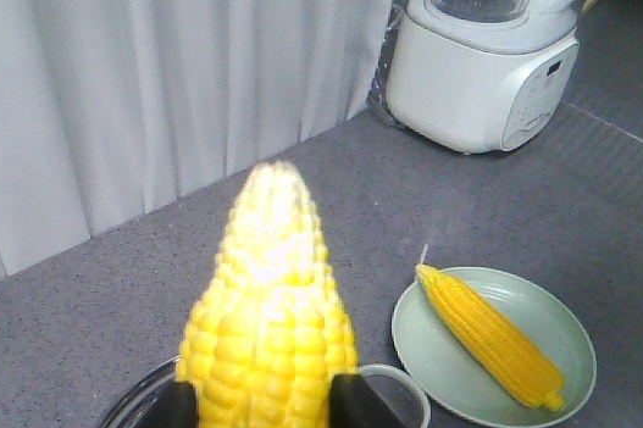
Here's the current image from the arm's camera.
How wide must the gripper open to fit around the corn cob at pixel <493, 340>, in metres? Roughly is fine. 0.05 metres
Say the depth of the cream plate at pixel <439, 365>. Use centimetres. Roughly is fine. 60 centimetres
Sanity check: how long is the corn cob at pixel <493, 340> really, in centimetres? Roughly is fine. 19 centimetres
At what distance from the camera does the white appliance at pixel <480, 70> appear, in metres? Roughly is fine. 0.74 metres
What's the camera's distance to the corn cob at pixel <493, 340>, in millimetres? 579 millimetres
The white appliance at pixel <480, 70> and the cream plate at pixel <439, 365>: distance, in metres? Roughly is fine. 0.38 metres
